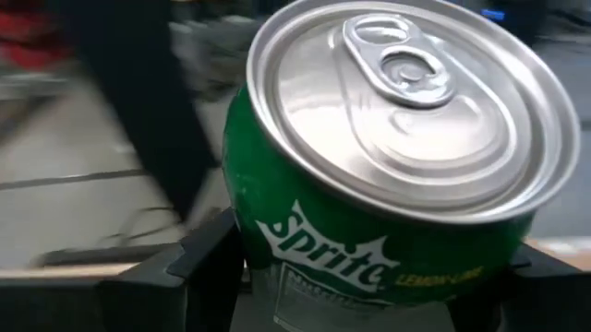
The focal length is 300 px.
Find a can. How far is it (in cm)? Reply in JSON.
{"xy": [401, 134], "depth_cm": 5.9}
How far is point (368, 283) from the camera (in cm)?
6.3
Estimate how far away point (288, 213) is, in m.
0.06
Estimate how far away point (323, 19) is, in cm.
7.4
